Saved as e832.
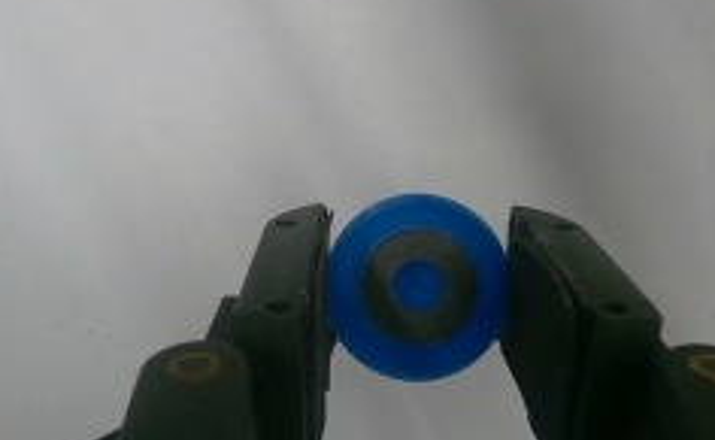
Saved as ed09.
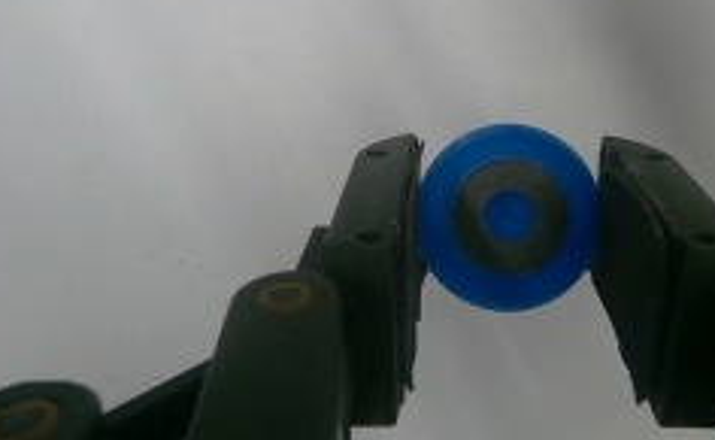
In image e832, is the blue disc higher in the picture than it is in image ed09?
no
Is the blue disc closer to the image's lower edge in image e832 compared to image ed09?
yes
